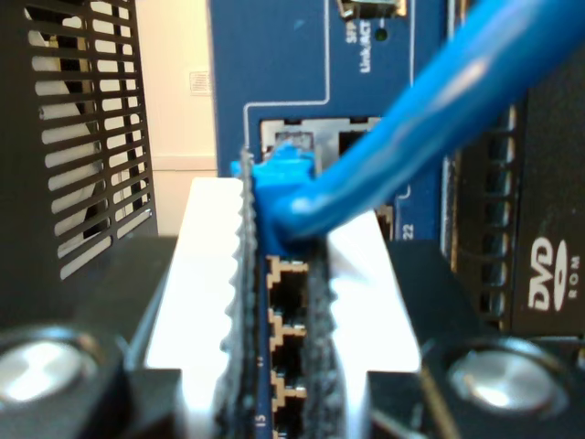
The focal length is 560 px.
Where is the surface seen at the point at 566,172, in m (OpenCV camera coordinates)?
(0.047, -0.008, 0.099)

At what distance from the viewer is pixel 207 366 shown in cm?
6.7

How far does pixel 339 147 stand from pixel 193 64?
8.318 feet

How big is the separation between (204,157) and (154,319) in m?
2.55

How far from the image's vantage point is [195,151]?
8.440ft

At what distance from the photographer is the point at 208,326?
0.240 ft

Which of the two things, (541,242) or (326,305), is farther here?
(541,242)

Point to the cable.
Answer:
(430, 119)

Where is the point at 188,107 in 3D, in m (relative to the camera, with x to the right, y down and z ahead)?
(-0.504, -0.501, 2.546)

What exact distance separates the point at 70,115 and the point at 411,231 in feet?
1.08

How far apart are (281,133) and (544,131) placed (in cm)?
5.0

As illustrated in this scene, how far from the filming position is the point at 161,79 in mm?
2552

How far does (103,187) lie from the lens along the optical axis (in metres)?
0.44

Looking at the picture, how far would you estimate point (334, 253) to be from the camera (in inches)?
3.60

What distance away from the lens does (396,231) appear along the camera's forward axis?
0.395ft

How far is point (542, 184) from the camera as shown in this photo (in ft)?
0.33

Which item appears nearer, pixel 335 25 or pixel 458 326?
pixel 458 326

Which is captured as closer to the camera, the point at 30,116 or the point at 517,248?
the point at 517,248
